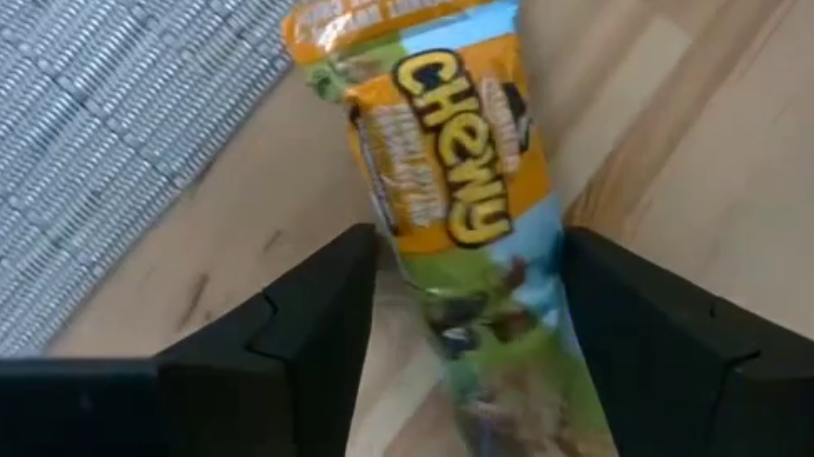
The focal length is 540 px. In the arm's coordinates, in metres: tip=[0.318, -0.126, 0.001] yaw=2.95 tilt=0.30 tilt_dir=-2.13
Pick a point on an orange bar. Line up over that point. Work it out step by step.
Orange bar: pixel (451, 182)
Going straight down, the gripper lands at: (478, 255)
Offset right in the image ≈ -0.007 m
Offset up in the image ≈ 0.017 m
Image right, in the arm's axes = (cos(yaw), sin(yaw)) = (cos(2.95), sin(2.95)) = (-0.982, 0.190)
Image up, in the arm's axes = (-sin(yaw), cos(yaw)) = (-0.190, -0.982)
Move = offset right × image right + offset up × image up = -0.007 × (-0.982, 0.190) + 0.017 × (-0.190, -0.982) = (0.004, -0.018) m
New position = tip + move = (0.318, -0.126) + (0.004, -0.018) = (0.322, -0.144) m
Distance to move = √(0.004² + (-0.018)²) = 0.018 m
Already lined up (within 0.02 m)? 0.018 < 0.02, so yes
